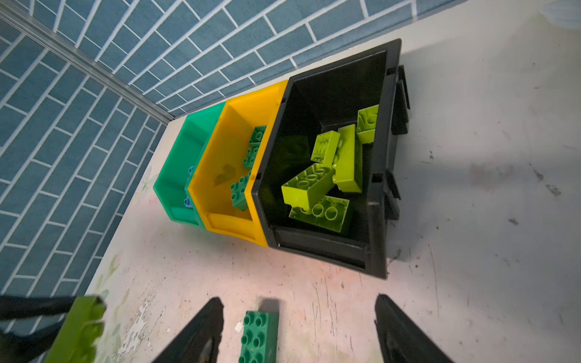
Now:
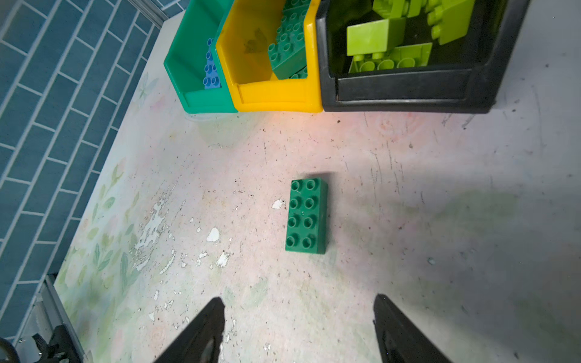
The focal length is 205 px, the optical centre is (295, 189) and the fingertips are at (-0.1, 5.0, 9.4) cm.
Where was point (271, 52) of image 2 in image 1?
[232, 191]
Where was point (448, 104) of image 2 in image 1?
[356, 268]
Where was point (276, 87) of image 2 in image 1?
[234, 221]
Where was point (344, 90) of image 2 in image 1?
[281, 238]
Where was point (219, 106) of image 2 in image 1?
[196, 224]
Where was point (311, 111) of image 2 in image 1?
[261, 245]
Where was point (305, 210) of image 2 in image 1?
[253, 347]
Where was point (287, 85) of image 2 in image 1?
[242, 223]
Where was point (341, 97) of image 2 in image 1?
[280, 242]
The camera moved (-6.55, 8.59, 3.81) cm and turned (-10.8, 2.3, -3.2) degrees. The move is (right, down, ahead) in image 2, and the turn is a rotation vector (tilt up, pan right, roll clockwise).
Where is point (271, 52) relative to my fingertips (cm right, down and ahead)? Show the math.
In image 1: (232, 191)
Lens distortion: small, but non-square pixels can throw off triangulation
Depth by eye ≈ 22.3 cm
Right of the camera ≈ -2.7 cm
Down from the camera ≈ -14.1 cm
From the fingertips = (right, down, depth) - fingertips = (-2.7, -14.1, 22.3) - (-0.1, 5.0, 9.4) = (-2.6, -19.1, 12.9) cm
If I closed now, would that point be between the fingertips? no
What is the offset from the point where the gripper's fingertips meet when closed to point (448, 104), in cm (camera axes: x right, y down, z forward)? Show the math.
In image 1: (356, 268)
Lens distortion: small, but non-square pixels can throw off triangulation
Depth by eye ≈ 14.2 cm
Right of the camera ≈ 10.6 cm
Down from the camera ≈ -5.6 cm
From the fingertips = (right, down, depth) - fingertips = (10.6, -5.6, 14.2) - (-0.1, 5.0, 9.4) = (10.7, -10.6, 4.8) cm
If I closed now, would that point be between the fingertips? no
